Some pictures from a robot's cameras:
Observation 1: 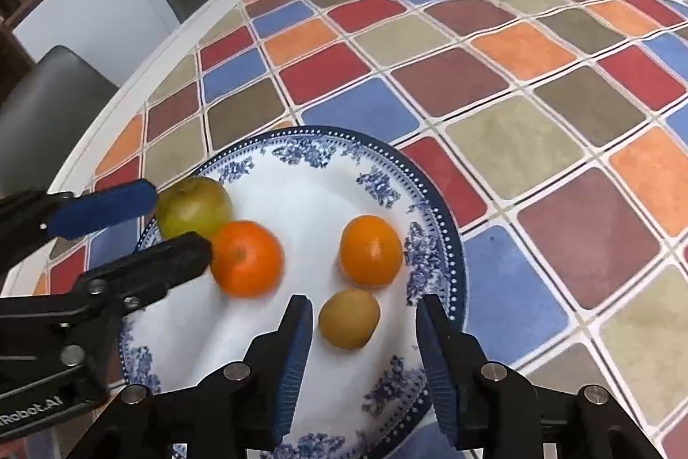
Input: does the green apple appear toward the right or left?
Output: left
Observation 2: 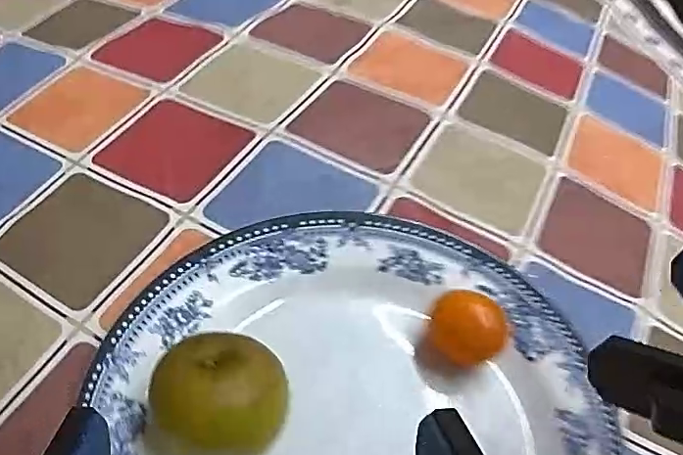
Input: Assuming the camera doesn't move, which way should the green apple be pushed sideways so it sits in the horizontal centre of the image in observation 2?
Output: right
